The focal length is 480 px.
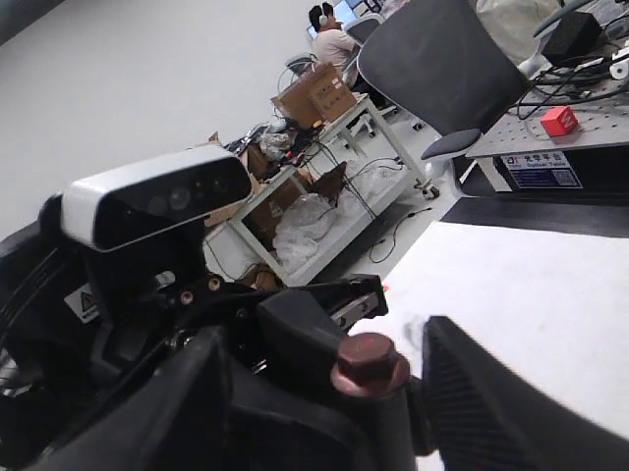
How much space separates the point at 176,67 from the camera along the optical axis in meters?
3.298

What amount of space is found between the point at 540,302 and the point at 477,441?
0.515 metres

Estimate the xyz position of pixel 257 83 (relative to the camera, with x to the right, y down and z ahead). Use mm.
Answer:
(-432, -934, 3454)

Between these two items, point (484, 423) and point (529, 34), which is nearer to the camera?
point (484, 423)

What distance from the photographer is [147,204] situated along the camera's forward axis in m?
0.209

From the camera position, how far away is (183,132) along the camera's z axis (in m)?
3.349

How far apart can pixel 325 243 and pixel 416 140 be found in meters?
1.082

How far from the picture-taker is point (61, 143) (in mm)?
3146

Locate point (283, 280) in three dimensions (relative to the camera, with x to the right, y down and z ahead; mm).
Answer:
(-175, 327, 2416)

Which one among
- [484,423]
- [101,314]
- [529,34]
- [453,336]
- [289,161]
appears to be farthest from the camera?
[529,34]

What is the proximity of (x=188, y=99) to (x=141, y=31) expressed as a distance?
1.681ft

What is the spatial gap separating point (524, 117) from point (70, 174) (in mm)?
3078

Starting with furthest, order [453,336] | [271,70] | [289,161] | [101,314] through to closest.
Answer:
1. [271,70]
2. [289,161]
3. [101,314]
4. [453,336]

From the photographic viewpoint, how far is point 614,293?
1.571 feet

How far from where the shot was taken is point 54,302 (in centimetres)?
22.0

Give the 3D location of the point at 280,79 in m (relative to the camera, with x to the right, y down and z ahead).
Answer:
(-0.274, -0.975, 3.499)

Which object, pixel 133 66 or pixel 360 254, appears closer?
pixel 360 254

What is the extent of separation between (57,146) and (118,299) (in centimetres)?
335.8

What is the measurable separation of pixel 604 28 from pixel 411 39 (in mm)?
764

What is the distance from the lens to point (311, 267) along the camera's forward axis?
246.5 centimetres

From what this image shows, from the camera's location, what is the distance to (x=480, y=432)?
0.076 m

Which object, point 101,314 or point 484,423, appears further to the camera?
point 101,314

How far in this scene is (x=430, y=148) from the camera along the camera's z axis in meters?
1.391
